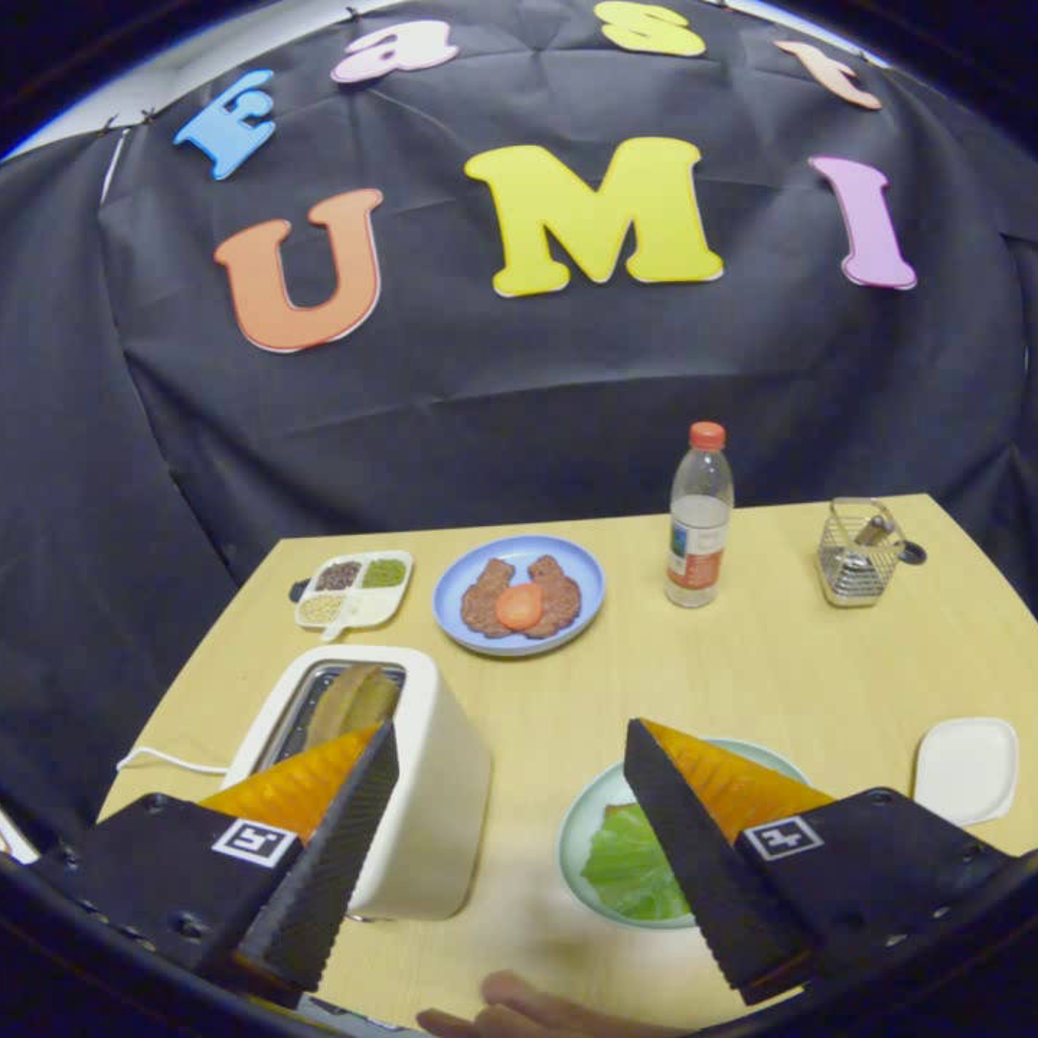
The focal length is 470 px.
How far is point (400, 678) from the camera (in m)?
0.283
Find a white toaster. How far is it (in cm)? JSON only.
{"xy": [421, 855], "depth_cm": 19.7}
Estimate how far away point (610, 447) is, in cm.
75.2
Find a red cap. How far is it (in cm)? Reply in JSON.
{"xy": [704, 434], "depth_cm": 38.8}
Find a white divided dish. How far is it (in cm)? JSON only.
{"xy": [369, 603], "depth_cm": 57.3}
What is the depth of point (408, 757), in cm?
22.4
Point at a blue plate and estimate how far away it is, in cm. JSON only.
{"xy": [518, 549], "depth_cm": 62.4}
